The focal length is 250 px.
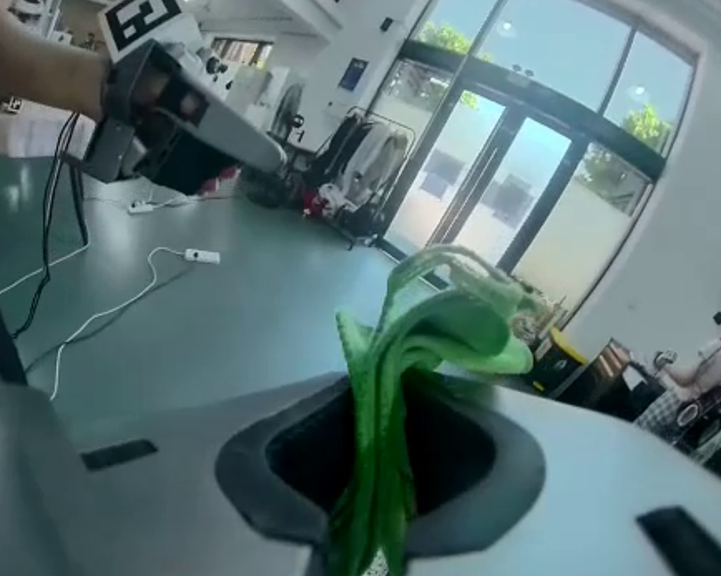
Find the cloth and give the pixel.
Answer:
(381, 402)

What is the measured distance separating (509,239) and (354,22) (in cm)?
353.4

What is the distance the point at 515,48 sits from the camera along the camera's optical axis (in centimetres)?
172.8

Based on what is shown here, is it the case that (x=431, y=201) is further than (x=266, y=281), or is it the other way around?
(x=431, y=201)

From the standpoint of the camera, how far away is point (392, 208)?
9.785ft

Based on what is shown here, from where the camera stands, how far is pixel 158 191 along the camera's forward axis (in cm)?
188.3

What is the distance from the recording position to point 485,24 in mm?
1739

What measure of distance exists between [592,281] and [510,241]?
1.031 meters

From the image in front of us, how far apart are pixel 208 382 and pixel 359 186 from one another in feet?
7.831

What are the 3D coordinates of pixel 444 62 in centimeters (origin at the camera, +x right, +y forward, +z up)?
(95.7, 212.7, 266.1)

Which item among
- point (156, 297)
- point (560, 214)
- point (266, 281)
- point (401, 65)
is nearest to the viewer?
point (156, 297)

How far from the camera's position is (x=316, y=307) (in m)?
1.792

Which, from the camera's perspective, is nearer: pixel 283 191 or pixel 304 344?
pixel 304 344

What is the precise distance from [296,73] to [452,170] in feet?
8.430

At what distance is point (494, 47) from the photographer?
6.018ft

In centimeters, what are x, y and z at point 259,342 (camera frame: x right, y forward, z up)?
(-54.3, 133.2, -30.4)

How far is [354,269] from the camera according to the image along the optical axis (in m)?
2.537

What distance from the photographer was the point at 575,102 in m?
1.626
